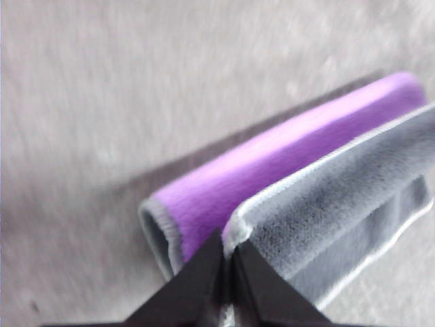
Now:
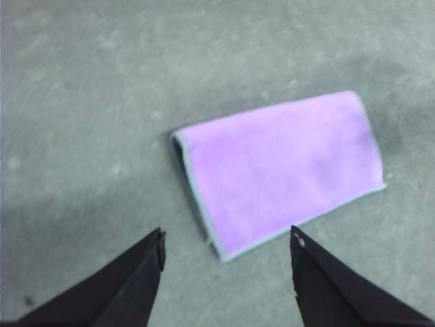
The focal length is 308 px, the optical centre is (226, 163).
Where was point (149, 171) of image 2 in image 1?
[99, 285]
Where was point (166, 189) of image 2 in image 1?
hidden
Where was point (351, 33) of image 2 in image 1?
out of view
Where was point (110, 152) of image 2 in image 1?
[3, 264]
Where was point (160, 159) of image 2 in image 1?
[120, 253]
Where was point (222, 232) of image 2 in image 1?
out of view
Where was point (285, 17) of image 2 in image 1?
out of view
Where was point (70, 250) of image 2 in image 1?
out of view
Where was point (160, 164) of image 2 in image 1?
[121, 263]
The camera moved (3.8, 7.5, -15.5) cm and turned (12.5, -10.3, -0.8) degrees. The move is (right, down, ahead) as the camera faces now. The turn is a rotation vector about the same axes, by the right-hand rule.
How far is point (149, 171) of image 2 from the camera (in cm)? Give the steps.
Match in image 1: (99, 285)
Lens distortion: small
With the camera's turn undone = (99, 285) rotated by (-12.5, 10.3, 0.8) degrees = (147, 359)
Shift in y = 359 - 171 = 188 px
Pixels from centre = 359 - 163 = 196 px
Depth = (focal length * move down - pixels from centre * move ahead) / shift = (308 * 7.5 - 196 * (-15.5)) / 188 = (2310 - (-3038)) / 188 = 5348 / 188 = 28.4 cm
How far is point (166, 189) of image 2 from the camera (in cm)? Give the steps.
Match in image 1: hidden, so can't triangulate
Estimated depth: about 28.4 cm
